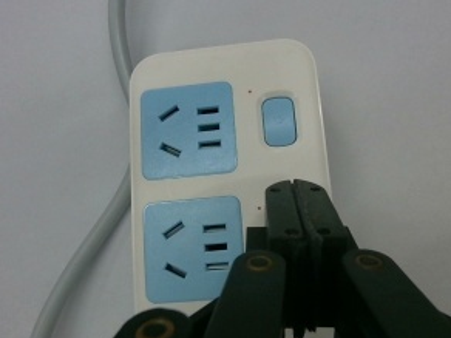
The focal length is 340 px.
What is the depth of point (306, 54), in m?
0.124
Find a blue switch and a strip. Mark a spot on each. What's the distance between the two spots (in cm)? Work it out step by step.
Blue switch: pixel (280, 121), depth ≈ 12.0 cm
Strip: pixel (193, 178), depth ≈ 11.7 cm
Offset across the image ≈ 3.7 cm
Depth offset = 12.0 - 11.7 = 0.3 cm
Distance = √(offset across the image² + depth offset²) = √(3.7² + 0.3²) = 3.7 cm
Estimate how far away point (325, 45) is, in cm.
15.5
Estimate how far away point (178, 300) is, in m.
0.111
